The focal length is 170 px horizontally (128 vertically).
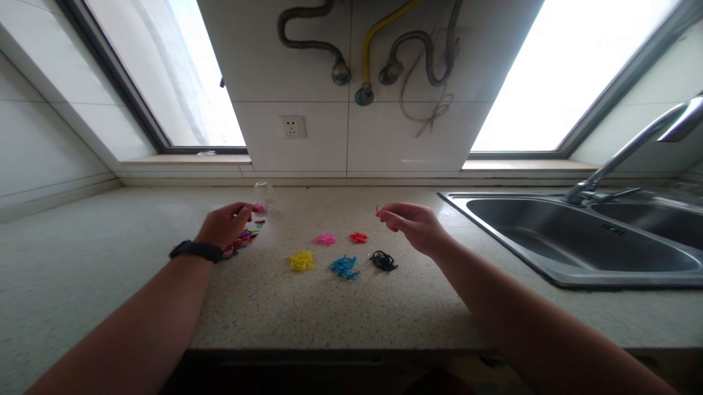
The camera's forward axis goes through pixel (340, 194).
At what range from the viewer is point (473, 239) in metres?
0.400

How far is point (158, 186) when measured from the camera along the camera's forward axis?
27.60 inches

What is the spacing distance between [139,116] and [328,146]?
795 millimetres

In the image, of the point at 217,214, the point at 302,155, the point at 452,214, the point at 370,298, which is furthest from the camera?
the point at 302,155

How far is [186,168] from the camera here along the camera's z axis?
675 mm

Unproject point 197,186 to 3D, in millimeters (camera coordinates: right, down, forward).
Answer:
(-571, -43, 685)

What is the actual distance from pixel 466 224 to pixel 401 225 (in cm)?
32.5

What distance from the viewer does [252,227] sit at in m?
0.442

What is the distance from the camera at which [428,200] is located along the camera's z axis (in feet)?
1.891

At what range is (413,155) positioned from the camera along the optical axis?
2.046ft

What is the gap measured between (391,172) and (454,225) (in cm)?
32.8

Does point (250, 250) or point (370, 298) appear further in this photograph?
point (250, 250)

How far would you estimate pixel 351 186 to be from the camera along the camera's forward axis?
69.9cm

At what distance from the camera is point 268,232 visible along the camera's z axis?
42.7cm

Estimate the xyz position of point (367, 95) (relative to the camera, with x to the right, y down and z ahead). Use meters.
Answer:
(0.075, -0.355, 0.462)

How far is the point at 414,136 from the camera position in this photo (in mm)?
577

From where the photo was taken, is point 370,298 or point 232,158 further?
point 232,158

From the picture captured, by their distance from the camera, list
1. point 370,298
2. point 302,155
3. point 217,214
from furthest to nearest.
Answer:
point 302,155, point 217,214, point 370,298

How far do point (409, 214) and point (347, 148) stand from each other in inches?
17.49

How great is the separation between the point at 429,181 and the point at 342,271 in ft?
1.924

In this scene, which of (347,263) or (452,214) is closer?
(347,263)

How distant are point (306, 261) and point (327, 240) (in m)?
0.076

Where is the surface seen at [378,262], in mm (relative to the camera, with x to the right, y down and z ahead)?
(75, 172, 329)
